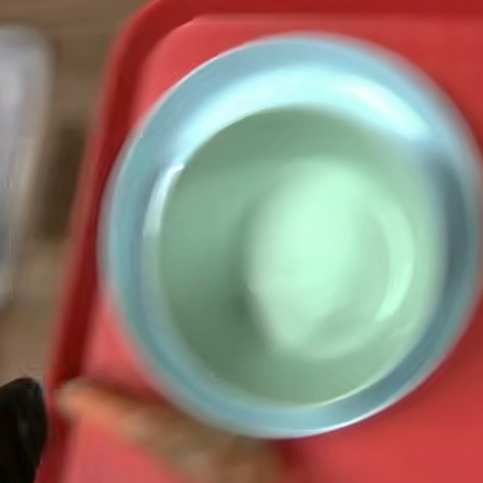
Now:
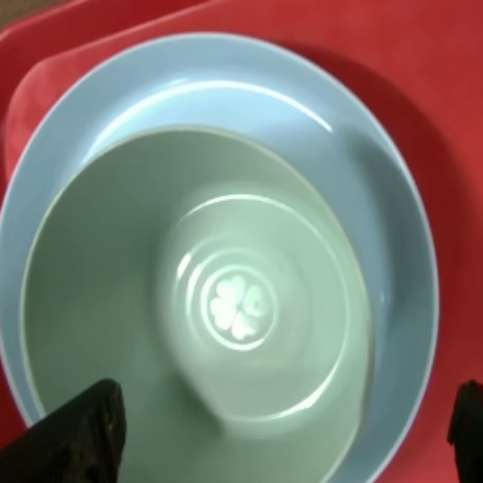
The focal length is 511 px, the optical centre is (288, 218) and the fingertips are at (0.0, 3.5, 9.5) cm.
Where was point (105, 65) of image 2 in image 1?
[267, 43]
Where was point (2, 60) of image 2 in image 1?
[169, 9]
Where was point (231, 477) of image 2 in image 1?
[262, 377]
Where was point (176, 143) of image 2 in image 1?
[317, 121]
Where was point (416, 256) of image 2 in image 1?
[461, 254]
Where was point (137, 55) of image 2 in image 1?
[294, 43]
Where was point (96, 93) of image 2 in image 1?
[251, 61]
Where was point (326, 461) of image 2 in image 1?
[346, 387]
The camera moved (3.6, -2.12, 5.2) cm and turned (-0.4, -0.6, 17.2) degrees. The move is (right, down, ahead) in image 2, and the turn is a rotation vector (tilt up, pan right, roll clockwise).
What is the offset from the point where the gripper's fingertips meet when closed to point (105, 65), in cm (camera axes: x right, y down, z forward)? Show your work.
Match in image 1: (267, 43)
Lens distortion: small
Without the rotation = (267, 43) rotated by (0.4, 0.6, -17.2) degrees = (221, 52)
Shift in x = 221 - 105 = 116 px
Pixels from centre = 221 - 288 = -67 px
Depth = (focal length · move right - pixels from centre · move ahead) / shift = (511 · 3.6 - (-67) · 5.2) / 116 = (1839.6 - (-348.4)) / 116 = 2188 / 116 = 18.9 cm
Right of the camera = (x - centre x) · depth / focal length = (105 - 288) · 18.9 / 511 = -6.8 cm
Down from the camera = (y - centre y) · depth / focal length = (65 - 218) · 18.9 / 511 = -5.7 cm
Offset = (right, down, depth) - fingertips = (-6.8, -5.7, 18.9) - (0.0, 3.5, 9.5) = (-6.8, -9.2, 9.4) cm
Would the fingertips close on that exact spot? no
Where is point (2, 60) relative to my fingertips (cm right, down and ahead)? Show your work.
Match in image 1: (169, 9)
Lens distortion: small
Without the rotation = (169, 9) rotated by (0.4, 0.6, -17.2) degrees = (117, 49)
Shift in x = 117 - 2 = 115 px
Pixels from centre = 117 - 288 = -171 px
Depth = (focal length · move right - pixels from centre · move ahead) / shift = (511 · 3.6 - (-171) · 5.2) / 115 = (1839.6 - (-889.2)) / 115 = 2728.8 / 115 = 23.7 cm
Right of the camera ≈ -13.4 cm
Down from the camera ≈ -7.4 cm
Offset = (right, down, depth) - fingertips = (-13.4, -7.4, 23.7) - (0.0, 3.5, 9.5) = (-13.4, -10.9, 14.2) cm
Would the fingertips close on that exact spot? no
